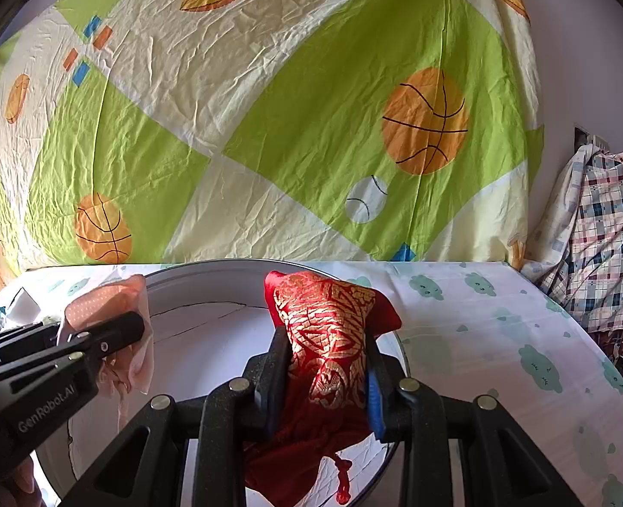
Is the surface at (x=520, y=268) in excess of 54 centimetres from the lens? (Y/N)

N

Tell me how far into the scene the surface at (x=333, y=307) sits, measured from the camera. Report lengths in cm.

10.7

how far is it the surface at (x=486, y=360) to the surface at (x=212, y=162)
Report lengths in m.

0.406

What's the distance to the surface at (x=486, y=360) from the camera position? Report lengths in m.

0.197

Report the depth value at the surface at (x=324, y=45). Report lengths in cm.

26.6

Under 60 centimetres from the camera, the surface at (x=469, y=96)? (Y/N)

Y

